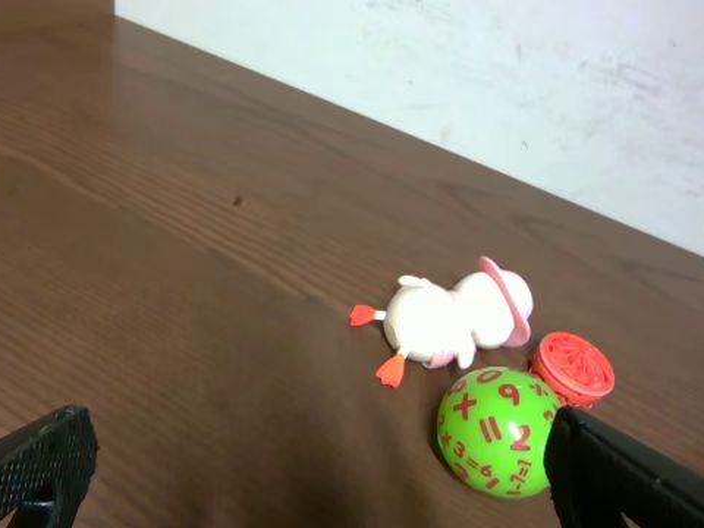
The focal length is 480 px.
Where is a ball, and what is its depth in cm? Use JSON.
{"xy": [500, 405], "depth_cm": 23.0}
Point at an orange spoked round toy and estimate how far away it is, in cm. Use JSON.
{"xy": [571, 365], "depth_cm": 31.9}
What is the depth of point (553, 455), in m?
0.10
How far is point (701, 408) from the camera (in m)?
0.35
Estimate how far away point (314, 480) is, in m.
0.24
